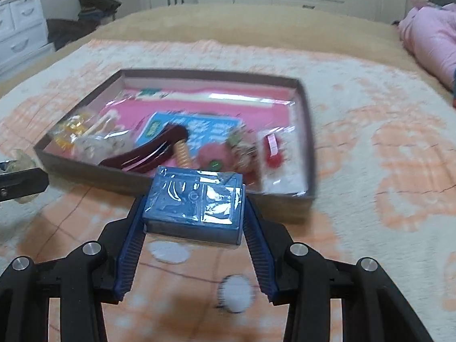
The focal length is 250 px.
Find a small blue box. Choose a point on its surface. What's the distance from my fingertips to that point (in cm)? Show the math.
Where the fingertips would meet: at (196, 209), depth ≈ 12.9 cm
Small blue box: at (198, 205), depth ≈ 10.0 cm
Ahead = object depth − fingertip depth = 10.0 − 12.9 = -2.9 cm
Right of the fingertips ≈ 0.0 cm
Down from the fingertips ≈ -1.0 cm
Total distance = √(ahead² + right² + down²) = √((-2.9)² + 0.0² + (-1.0)²) = 3.1 cm
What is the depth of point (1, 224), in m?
0.20
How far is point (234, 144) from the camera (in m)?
0.24
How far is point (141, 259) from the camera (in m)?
0.18
